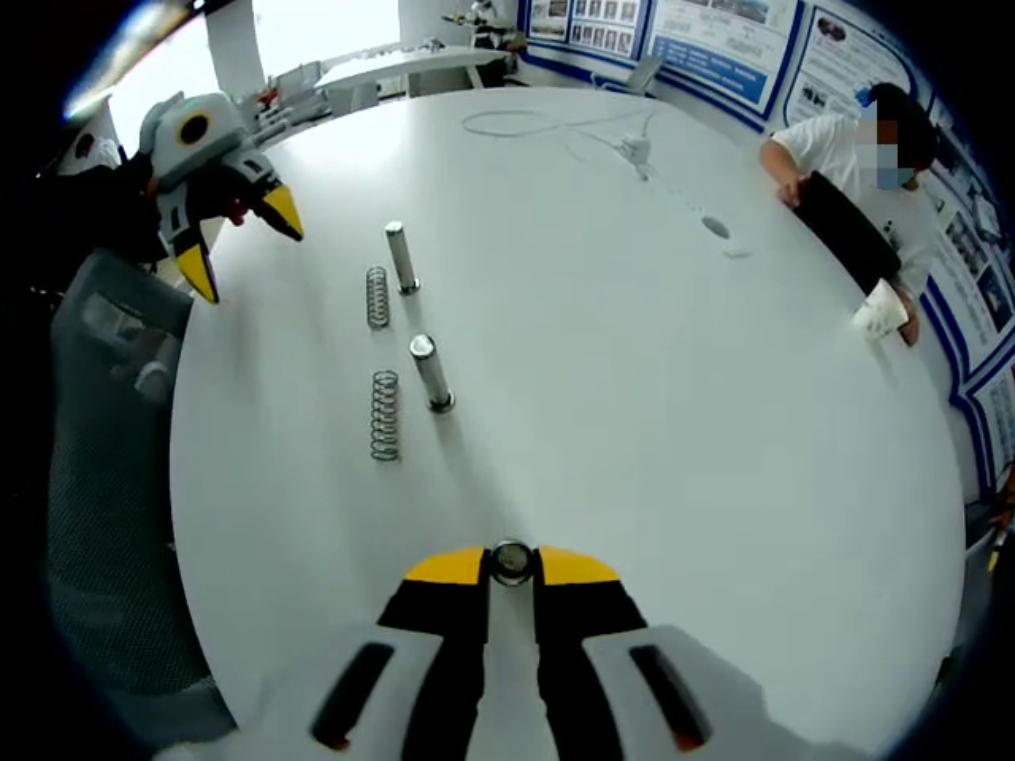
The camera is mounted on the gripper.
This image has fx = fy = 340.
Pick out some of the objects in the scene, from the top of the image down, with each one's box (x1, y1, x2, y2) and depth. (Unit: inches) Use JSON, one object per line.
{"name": "white table", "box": [171, 89, 963, 750], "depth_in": 9.0}
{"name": "white power strip", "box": [617, 133, 652, 181], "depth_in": 13.5}
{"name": "metal spring", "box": [365, 266, 390, 330], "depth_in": 8.7}
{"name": "metal spring", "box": [370, 369, 400, 461], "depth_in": 7.2}

